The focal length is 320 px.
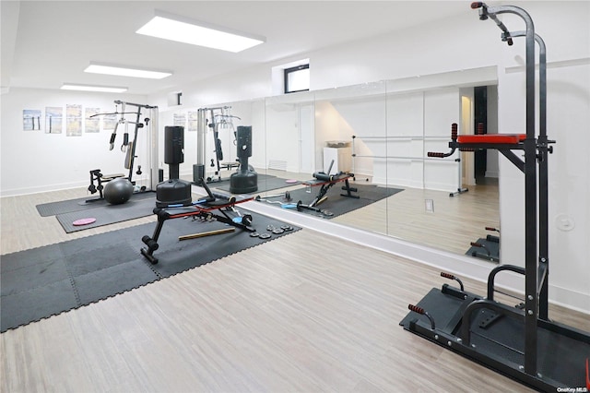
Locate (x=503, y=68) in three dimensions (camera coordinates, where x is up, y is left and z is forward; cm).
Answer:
(104, -170, 258)

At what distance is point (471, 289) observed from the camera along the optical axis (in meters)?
2.61

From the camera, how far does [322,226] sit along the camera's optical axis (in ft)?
13.8

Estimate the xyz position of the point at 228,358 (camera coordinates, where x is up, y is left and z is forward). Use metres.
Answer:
(-0.94, 0.39, 1.84)

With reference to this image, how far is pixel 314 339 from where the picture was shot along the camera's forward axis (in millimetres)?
2006

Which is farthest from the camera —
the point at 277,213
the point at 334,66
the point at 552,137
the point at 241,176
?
the point at 241,176

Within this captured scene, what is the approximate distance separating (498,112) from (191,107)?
19.6 feet

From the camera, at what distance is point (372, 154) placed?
394 centimetres

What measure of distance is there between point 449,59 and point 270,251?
2.62 m

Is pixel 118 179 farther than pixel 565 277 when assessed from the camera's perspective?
Yes

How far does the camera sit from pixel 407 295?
2.51 m

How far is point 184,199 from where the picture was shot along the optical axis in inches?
193

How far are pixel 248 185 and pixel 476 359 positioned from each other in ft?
15.2

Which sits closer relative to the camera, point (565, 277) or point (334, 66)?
point (565, 277)

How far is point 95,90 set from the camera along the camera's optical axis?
7.72 m

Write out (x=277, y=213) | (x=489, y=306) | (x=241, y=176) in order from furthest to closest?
1. (x=241, y=176)
2. (x=277, y=213)
3. (x=489, y=306)

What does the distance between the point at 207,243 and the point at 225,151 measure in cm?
303

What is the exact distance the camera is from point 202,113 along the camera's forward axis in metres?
6.68

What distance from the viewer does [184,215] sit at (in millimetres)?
3748

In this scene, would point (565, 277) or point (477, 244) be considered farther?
point (477, 244)

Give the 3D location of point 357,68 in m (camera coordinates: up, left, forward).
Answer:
(1.50, -0.73, 3.72)

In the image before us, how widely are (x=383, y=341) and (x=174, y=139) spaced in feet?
12.9

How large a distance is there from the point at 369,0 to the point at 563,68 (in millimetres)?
1554
